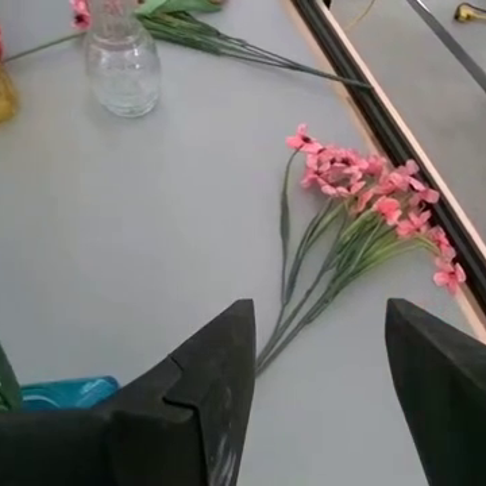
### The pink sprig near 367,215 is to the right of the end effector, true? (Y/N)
Y.

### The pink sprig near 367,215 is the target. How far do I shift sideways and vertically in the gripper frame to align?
7.4 cm to the right; 6.5 cm down.

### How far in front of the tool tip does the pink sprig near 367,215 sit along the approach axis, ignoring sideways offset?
About 30.9 cm.

